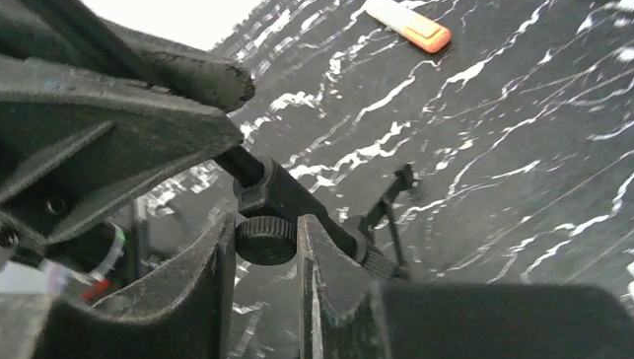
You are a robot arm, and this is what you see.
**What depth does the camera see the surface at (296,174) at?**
383 millimetres

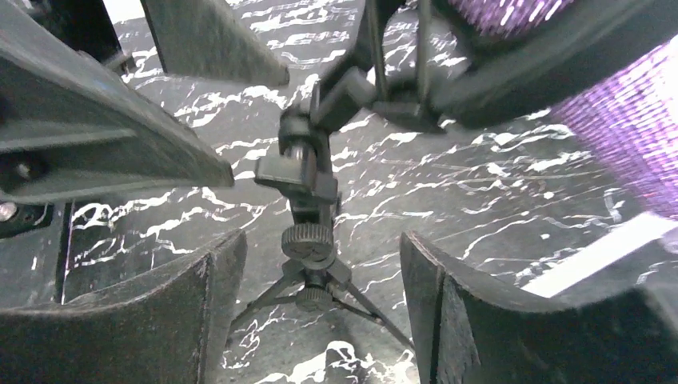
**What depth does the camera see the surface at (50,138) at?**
115 millimetres

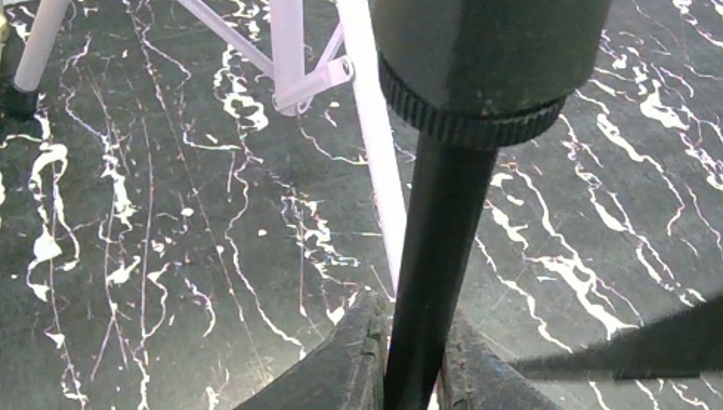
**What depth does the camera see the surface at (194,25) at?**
528 millimetres

